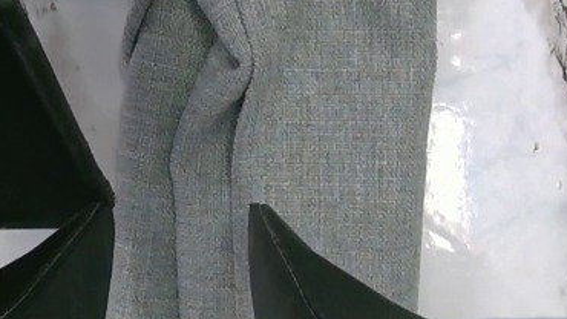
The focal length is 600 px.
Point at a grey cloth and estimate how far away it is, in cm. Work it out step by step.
Pixel: (281, 51)
Endpoints: (122, 126), (424, 152)
Span in pixels = √((424 - 122)² + (152 - 126)²) = 303 px
True span ≈ 8.6 cm
Distance = focal length · true span / span in pixels = 600 · 8.6 / 303 = 17.0 cm
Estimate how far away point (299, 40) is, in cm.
16.7
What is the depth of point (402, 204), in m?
0.168
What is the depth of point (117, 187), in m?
0.184
